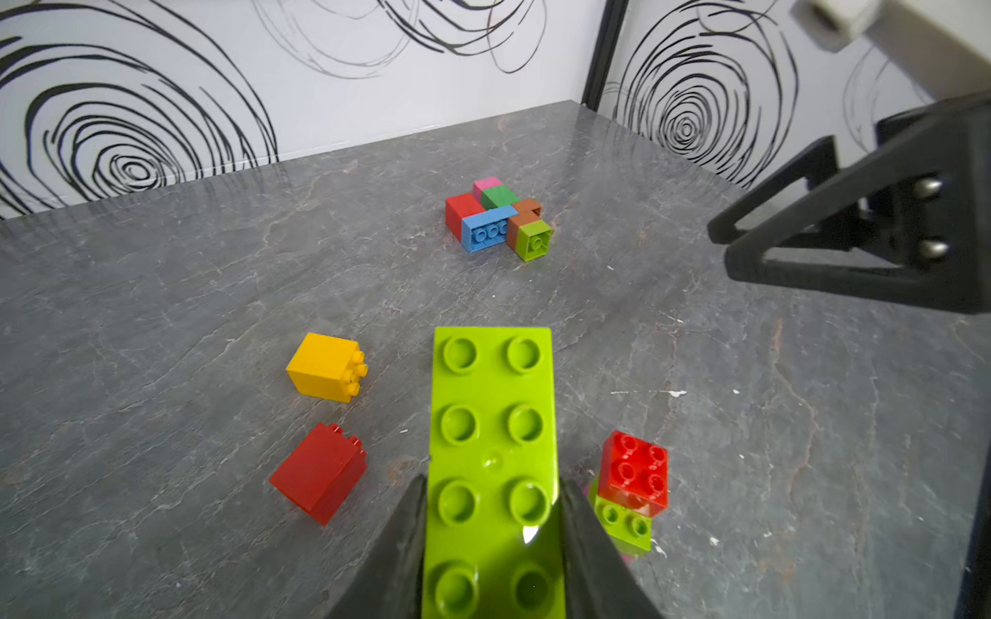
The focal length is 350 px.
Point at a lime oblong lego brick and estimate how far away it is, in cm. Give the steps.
Location: (493, 510)
Edge pixels: (429, 472), (557, 472)
Apparent span = 557 - 429 = 128 px
Actual span ≈ 3.0 cm
Depth = focal length · actual span / apparent span = 350 · 3.0 / 128 = 8.2 cm
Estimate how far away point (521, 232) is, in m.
0.372
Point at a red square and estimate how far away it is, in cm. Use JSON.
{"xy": [635, 460], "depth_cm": 19.5}
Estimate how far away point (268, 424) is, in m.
0.246
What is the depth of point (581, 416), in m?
0.274
